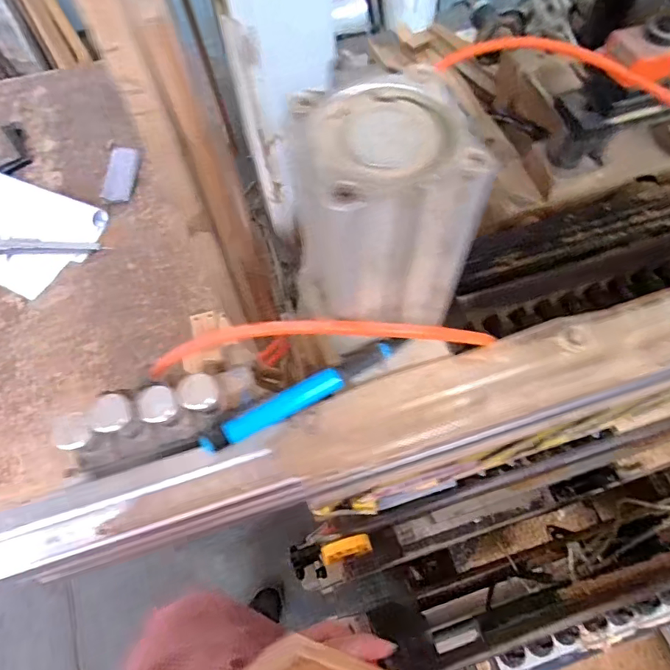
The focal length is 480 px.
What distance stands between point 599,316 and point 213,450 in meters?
0.228

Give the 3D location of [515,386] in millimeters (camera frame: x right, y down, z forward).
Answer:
(100, 29, 266)

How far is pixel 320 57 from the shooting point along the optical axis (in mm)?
606

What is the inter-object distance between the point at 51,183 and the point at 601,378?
1174 mm

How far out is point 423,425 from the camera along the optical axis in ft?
0.845

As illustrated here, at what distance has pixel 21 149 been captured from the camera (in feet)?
3.689

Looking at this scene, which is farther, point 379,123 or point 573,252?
point 573,252

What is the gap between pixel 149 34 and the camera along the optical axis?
255 millimetres

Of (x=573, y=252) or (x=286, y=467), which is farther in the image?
(x=573, y=252)

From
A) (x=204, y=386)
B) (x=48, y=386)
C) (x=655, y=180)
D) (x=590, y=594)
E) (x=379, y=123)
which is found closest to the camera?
(x=379, y=123)

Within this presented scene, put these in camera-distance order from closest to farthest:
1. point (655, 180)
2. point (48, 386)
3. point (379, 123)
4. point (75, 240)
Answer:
point (379, 123) → point (655, 180) → point (48, 386) → point (75, 240)

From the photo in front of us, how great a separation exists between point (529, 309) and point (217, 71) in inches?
28.26

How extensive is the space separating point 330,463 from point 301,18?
21.13 inches

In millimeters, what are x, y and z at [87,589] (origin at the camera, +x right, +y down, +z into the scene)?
(-636, 658, 1214)

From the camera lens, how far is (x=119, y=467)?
245 millimetres

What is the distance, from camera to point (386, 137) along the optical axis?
19.2 cm

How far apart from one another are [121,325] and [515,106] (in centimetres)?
76.8

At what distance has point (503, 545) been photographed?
124.5 centimetres

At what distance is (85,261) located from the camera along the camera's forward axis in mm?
989

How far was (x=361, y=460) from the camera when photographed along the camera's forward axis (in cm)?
25.0

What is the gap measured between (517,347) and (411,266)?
0.093 metres

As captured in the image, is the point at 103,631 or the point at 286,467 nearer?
the point at 286,467

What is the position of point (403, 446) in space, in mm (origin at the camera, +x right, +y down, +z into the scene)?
(36, 60, 253)
